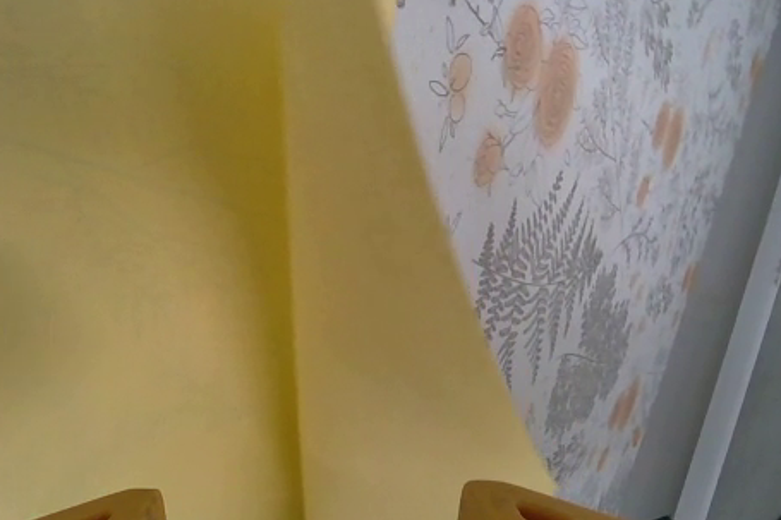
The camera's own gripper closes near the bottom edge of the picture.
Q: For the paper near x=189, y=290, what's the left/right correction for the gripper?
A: Maybe 1.0 in left.
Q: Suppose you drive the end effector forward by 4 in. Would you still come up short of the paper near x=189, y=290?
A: no
